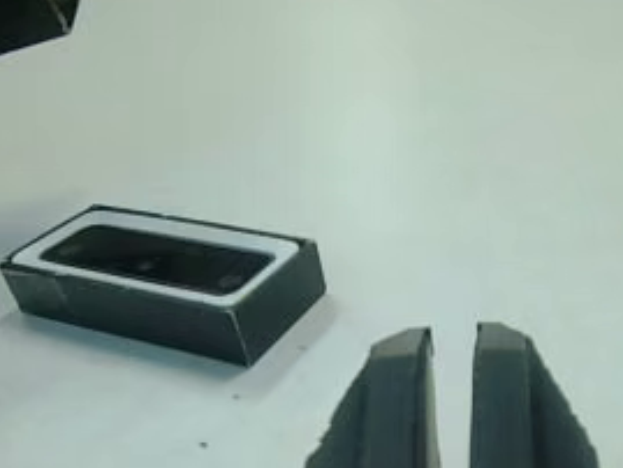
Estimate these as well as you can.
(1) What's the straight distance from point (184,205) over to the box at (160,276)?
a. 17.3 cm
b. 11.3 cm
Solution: b.
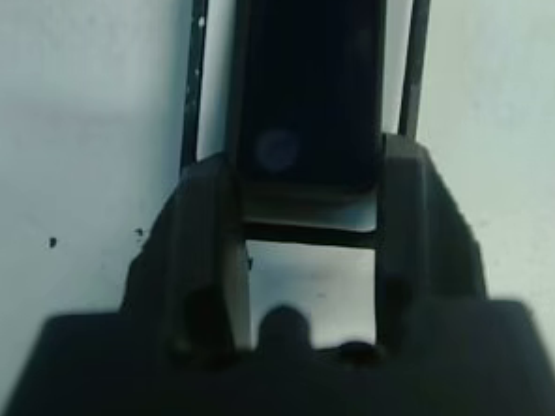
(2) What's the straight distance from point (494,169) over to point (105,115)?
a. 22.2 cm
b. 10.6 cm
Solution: b.
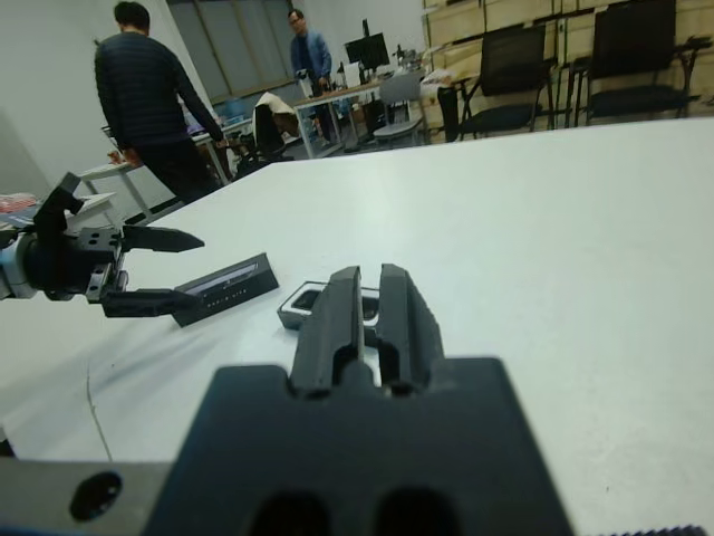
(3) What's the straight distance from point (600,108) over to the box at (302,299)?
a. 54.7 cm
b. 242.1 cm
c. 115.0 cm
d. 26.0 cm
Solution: b.
